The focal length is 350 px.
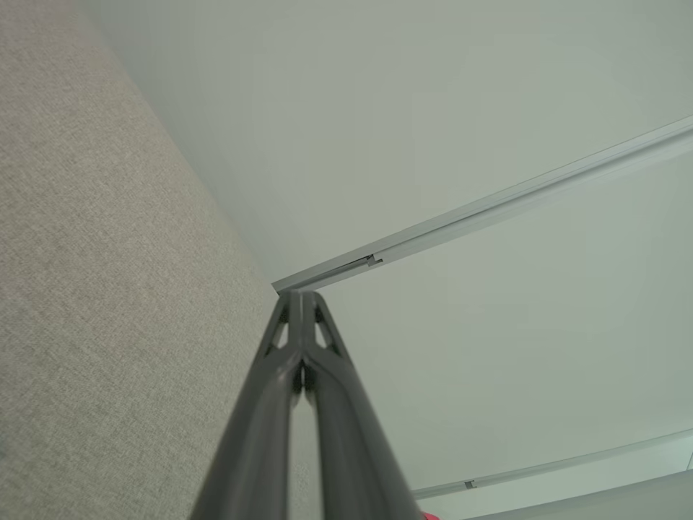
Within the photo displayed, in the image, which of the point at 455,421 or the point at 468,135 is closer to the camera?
the point at 468,135

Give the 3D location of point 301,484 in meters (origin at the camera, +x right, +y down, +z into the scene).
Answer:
(-0.044, 0.222, 0.333)

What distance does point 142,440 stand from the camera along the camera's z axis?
18.7 centimetres

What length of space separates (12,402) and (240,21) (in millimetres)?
635

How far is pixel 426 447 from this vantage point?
120.7cm

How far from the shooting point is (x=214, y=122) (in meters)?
0.646

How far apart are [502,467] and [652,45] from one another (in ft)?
4.248

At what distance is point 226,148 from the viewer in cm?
67.2

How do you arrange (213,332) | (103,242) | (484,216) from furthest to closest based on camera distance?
1. (484,216)
2. (213,332)
3. (103,242)

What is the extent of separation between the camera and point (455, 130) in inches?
27.41

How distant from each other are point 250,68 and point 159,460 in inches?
24.37

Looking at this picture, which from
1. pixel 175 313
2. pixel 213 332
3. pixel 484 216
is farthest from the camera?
pixel 484 216

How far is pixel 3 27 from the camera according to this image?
209 mm

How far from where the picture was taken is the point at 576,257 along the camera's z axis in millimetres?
858

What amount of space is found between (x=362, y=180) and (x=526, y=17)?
1.231 ft

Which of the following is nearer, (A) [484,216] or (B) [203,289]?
(B) [203,289]

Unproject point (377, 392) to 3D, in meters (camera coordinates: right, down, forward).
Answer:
(0.092, 0.397, 1.053)

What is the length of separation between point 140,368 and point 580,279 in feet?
3.191

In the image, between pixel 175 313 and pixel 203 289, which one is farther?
pixel 203 289

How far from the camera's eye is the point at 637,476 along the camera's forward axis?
1300 mm

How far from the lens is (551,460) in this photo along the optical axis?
4.181ft

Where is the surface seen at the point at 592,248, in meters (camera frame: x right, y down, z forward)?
(0.557, -0.026, 0.849)

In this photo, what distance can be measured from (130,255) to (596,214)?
0.902m
